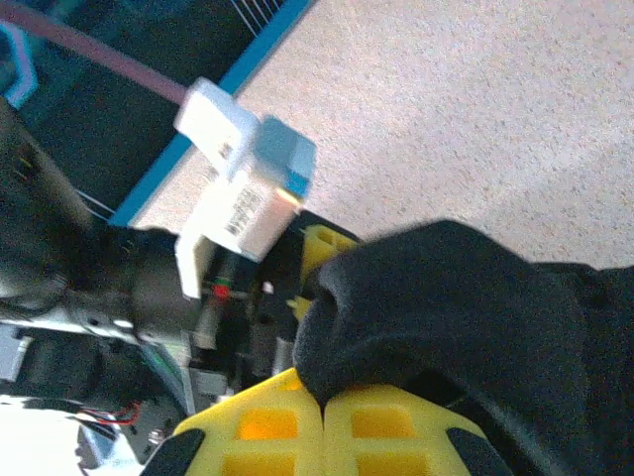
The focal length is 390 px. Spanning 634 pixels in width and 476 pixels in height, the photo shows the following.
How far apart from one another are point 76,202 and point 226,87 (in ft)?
2.009

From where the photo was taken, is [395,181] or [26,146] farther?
[395,181]

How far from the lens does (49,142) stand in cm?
58.1

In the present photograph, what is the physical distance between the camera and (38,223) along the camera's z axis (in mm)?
140

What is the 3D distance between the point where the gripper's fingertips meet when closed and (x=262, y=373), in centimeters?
8.0

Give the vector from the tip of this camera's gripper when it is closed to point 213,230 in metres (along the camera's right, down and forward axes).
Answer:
(-0.042, -0.039, 0.057)

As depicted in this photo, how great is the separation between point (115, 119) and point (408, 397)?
27.44 inches

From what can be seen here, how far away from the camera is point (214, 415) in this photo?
0.068 metres

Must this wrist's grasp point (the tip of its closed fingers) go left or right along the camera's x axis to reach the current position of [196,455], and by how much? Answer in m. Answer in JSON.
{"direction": "left", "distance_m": 0.019}

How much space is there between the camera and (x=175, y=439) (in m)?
0.061

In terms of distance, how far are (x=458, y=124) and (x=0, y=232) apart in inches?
16.92

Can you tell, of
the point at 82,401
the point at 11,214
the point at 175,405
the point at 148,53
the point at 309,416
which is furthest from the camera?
the point at 148,53

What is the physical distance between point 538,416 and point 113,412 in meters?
0.477

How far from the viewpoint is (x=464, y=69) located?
1.548 feet

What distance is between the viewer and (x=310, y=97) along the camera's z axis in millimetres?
577

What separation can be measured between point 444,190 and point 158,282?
0.320 metres

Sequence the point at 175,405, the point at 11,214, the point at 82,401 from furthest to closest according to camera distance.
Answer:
1. the point at 175,405
2. the point at 82,401
3. the point at 11,214

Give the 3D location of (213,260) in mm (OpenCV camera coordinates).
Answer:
(-47, 8, 174)

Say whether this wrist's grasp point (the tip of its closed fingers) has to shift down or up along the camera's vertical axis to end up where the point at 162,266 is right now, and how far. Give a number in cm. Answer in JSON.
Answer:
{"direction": "up", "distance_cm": 2.3}

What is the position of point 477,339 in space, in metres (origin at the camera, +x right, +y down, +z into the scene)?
(0.033, 0.020, 0.079)

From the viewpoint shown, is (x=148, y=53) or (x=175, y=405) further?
(x=148, y=53)

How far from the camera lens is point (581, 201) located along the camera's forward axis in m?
0.345

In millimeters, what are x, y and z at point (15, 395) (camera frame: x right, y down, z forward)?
(-265, 134, 335)

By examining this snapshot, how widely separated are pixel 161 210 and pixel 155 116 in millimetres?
181

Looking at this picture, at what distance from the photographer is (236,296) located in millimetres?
165

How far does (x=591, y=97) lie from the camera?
1.259ft

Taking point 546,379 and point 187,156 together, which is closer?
point 546,379
